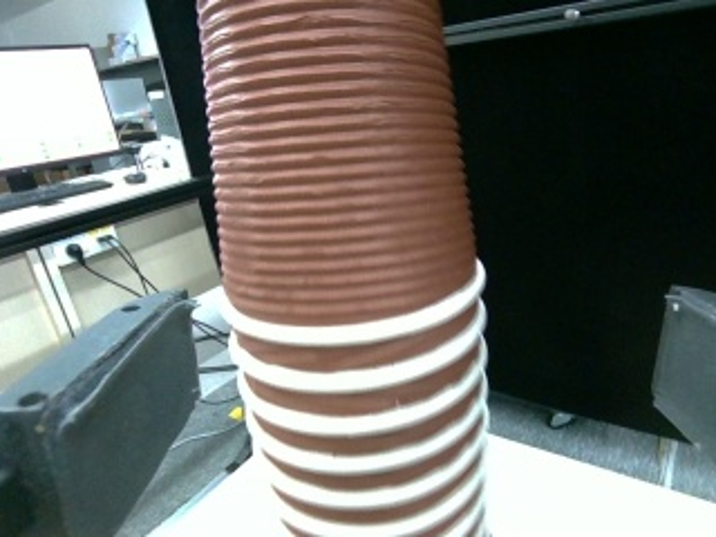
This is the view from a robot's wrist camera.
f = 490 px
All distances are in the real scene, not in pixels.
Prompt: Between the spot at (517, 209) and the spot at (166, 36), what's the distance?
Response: Estimated: 87.3 cm.

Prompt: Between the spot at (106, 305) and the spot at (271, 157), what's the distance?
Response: Estimated: 155.7 cm.

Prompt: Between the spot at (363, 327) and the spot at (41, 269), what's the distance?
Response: Estimated: 148.0 cm.

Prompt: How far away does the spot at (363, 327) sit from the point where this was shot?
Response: Close to 12.9 cm.

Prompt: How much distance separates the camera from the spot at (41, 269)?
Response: It's about 134.1 cm away.

